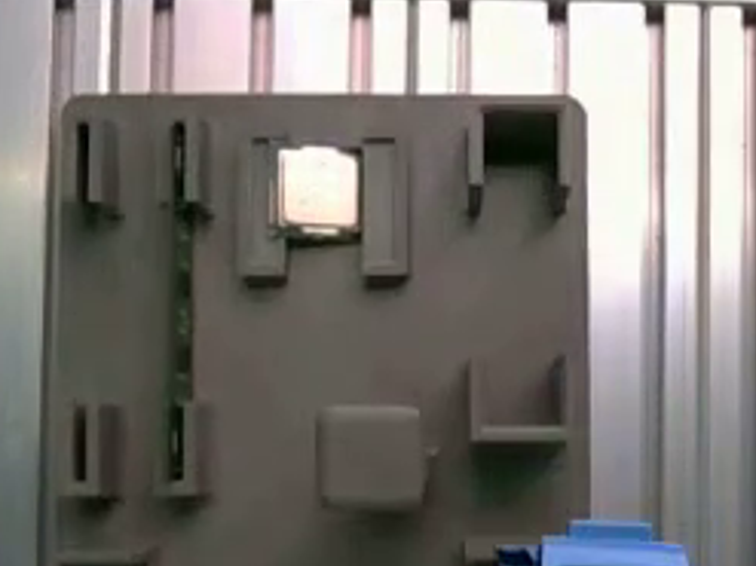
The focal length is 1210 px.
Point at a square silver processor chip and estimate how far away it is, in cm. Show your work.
Pixel: (316, 200)
Edges: (318, 148), (318, 237)
Span in pixels = 237 - 148 = 89 px
Physical span ≈ 3.4 cm
Distance = focal length * physical span / span in pixels = 1210 * 3.4 / 89 = 46.2 cm
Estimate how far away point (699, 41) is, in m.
0.492
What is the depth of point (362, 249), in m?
0.465
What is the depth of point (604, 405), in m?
0.485
